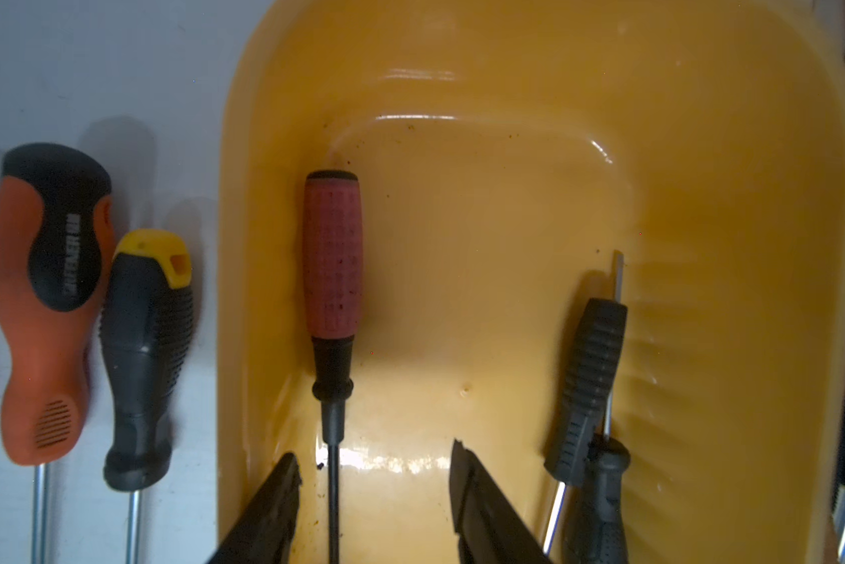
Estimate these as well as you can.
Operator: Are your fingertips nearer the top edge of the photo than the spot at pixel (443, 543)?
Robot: Yes.
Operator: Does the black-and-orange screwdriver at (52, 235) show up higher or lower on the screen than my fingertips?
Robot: In the shot, the black-and-orange screwdriver at (52, 235) appears higher than the fingertips.
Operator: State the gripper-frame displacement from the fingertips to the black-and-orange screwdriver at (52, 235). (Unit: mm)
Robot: 98 mm to the left, 52 mm up and 34 mm forward in the hand's frame.
